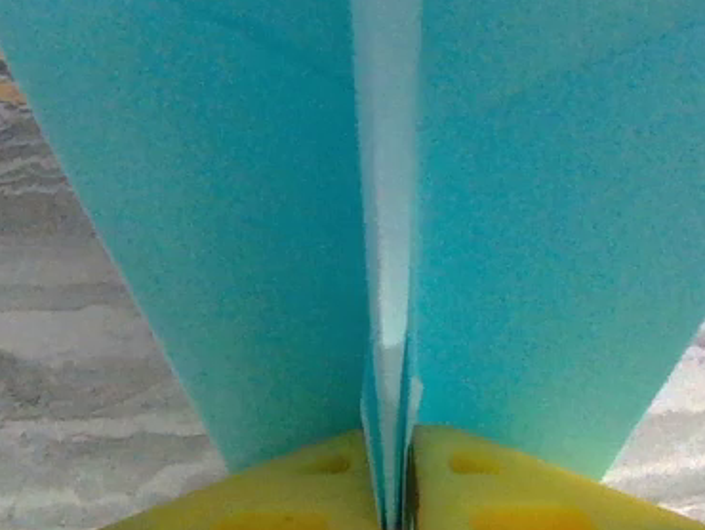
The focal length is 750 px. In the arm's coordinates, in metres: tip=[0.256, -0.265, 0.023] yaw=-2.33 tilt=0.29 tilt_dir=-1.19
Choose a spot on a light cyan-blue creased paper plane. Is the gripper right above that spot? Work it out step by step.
Light cyan-blue creased paper plane: pixel (170, 52)
Where the gripper would land: (389, 433)
Error right in the picture ≈ -0.023 m
Error up in the picture ≈ 0.052 m
Picture right, in the arm's axes = (cos(yaw), sin(yaw)) = (cos(-2.33), sin(-2.33)) = (-0.688, -0.725)
Picture up, in the arm's axes = (-sin(yaw), cos(yaw)) = (0.725, -0.688)
Move = error right × picture right + error up × picture up = -0.023 × (-0.688, -0.725) + 0.052 × (0.725, -0.688) = (0.054, -0.019) m
Target = tip + move = (0.256, -0.265) + (0.054, -0.019) = (0.310, -0.284) m
Distance to move = √(0.054² + (-0.019)²) = 0.057 m
Lined up (within 0.02 m)? 0.057 ≥ 0.02, so no
